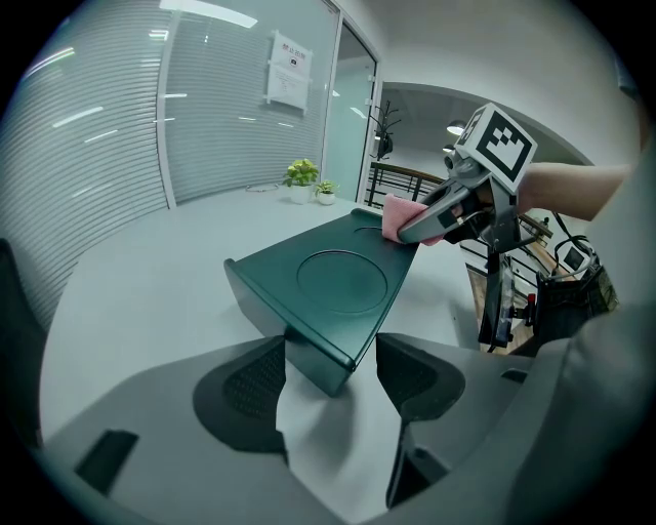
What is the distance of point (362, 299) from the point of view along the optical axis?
11.3cm

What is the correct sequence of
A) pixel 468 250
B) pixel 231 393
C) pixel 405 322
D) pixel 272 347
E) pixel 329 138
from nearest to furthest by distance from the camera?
1. pixel 231 393
2. pixel 272 347
3. pixel 405 322
4. pixel 329 138
5. pixel 468 250

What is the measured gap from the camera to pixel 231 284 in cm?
13.9

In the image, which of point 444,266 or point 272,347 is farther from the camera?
point 444,266

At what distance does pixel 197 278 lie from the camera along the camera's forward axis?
7.79 inches

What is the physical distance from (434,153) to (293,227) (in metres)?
3.733

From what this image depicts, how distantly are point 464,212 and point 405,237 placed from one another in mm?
77

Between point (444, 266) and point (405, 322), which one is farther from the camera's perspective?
point (444, 266)

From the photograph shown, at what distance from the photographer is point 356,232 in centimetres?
21.2

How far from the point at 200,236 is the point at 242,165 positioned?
1.948ft

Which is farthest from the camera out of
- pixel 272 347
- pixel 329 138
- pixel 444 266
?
pixel 329 138

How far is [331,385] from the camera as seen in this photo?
90mm

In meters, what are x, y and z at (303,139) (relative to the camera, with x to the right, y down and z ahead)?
(-0.151, -0.826, 0.887)

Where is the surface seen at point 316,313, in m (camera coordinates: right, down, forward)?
(-0.007, 0.035, 0.100)

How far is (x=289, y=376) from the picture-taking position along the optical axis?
0.116 m

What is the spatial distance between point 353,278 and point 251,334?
12.0 centimetres

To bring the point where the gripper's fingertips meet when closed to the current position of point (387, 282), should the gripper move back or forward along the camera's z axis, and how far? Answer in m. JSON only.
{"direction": "forward", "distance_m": 0.025}

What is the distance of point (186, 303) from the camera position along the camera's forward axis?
0.160m

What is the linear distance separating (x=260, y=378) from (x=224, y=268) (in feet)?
0.363

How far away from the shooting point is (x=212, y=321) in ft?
0.488

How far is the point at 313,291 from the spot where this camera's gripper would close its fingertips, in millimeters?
36

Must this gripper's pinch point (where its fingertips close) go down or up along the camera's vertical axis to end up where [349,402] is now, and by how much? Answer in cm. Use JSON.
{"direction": "down", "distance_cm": 6.4}

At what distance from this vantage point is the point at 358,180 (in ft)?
6.027

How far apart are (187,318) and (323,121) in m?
1.367

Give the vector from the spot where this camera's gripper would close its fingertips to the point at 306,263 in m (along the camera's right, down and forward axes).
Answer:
(-0.027, -0.052, 0.038)

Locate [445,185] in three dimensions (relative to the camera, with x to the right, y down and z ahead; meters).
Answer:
(0.160, -0.103, 0.165)

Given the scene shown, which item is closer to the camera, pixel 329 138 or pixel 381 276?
pixel 381 276
